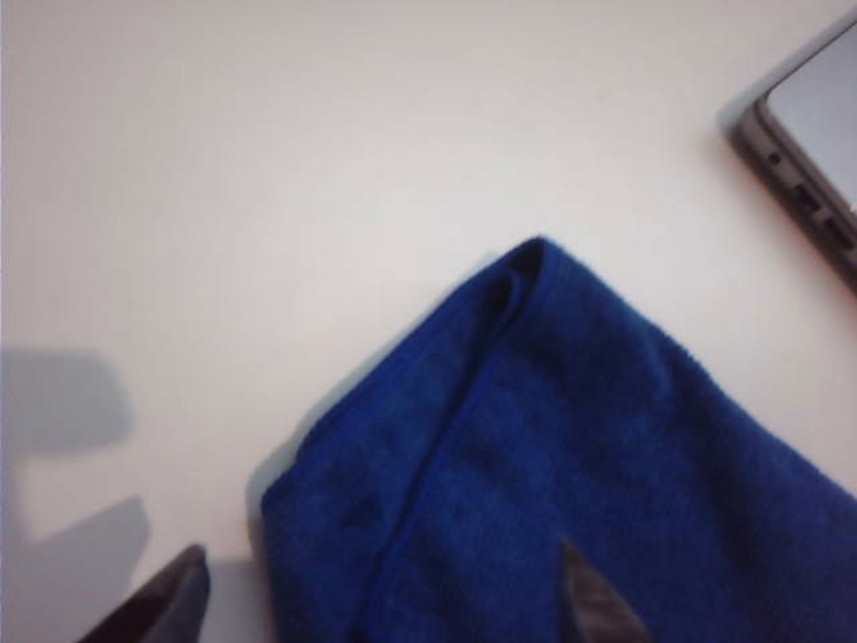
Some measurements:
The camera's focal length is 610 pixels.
**distance left right from fingers to the blue rag? Use m.**
right by 0.038 meters

**Robot self-check: advance 0.047 meters in gripper direction; still short of the blue rag? Reply YES or NO.**
YES

